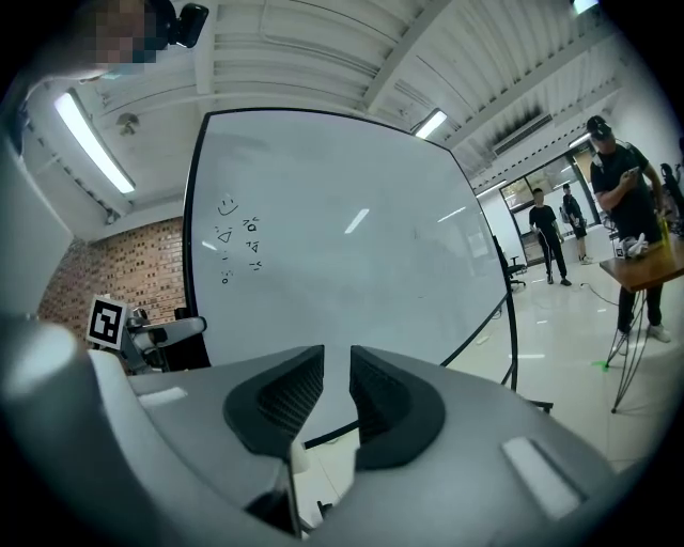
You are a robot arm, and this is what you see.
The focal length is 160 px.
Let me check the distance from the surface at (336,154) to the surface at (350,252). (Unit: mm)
276 mm
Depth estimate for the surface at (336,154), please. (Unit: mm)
378 mm
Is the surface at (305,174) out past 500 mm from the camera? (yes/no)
No
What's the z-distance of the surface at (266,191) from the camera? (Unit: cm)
29.4 cm
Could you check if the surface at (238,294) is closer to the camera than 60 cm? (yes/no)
Yes
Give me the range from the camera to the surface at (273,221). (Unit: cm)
29.0 cm
